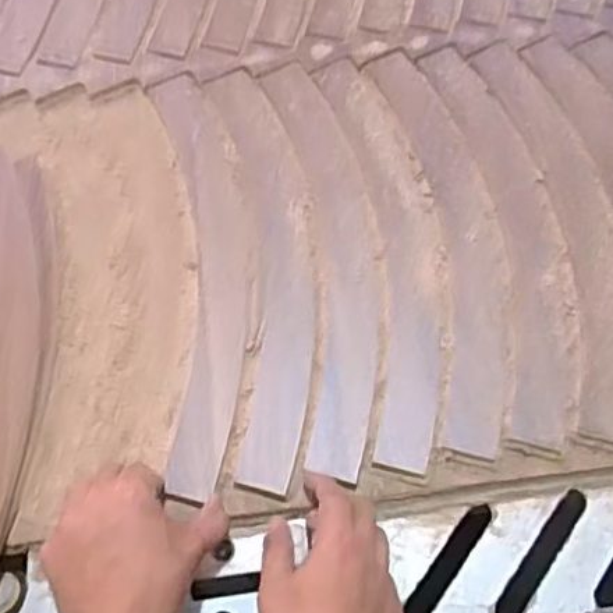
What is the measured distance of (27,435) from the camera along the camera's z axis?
26.00 inches

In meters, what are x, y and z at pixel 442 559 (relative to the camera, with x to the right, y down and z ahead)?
(0.109, 0.203, 0.642)

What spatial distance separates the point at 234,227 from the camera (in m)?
0.76

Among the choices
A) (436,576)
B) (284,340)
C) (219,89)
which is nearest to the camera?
(436,576)

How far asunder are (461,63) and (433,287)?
28.0 cm

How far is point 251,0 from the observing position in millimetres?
886

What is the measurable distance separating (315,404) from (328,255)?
147 millimetres

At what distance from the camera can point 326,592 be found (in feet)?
1.78

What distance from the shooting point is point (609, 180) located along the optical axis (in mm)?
773

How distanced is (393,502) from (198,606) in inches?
6.85

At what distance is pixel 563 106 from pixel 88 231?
501 mm

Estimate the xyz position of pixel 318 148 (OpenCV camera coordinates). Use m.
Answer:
(0.012, -0.160, 0.798)

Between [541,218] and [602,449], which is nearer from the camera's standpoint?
[602,449]

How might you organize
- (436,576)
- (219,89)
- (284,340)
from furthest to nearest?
(219,89) → (284,340) → (436,576)

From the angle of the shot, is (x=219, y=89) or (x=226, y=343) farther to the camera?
(x=219, y=89)

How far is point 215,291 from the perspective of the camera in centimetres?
72.0

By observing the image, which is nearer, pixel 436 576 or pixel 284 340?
pixel 436 576

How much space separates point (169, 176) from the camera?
31.31 inches

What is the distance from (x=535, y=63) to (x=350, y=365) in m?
0.41

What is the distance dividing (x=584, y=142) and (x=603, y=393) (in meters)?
0.27

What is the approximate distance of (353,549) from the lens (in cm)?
56.6

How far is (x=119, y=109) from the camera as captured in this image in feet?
2.74

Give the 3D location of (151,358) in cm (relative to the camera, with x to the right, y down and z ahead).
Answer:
(-13.7, 4.6, 70.9)
